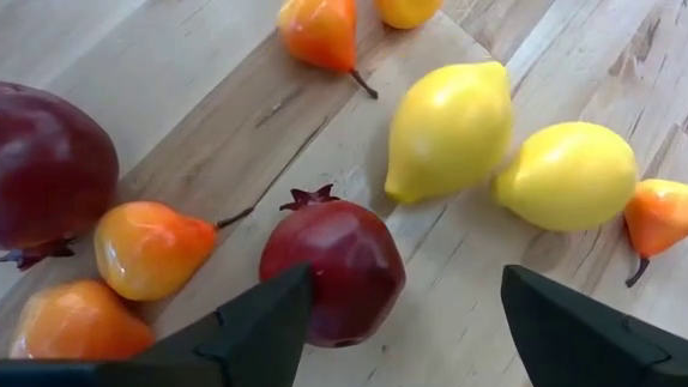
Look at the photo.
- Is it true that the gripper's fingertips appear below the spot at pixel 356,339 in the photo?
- no
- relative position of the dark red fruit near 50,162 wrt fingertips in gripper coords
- 4 inches to the left, then 1 inch up, then 0 inches forward
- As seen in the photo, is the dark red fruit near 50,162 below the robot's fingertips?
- no
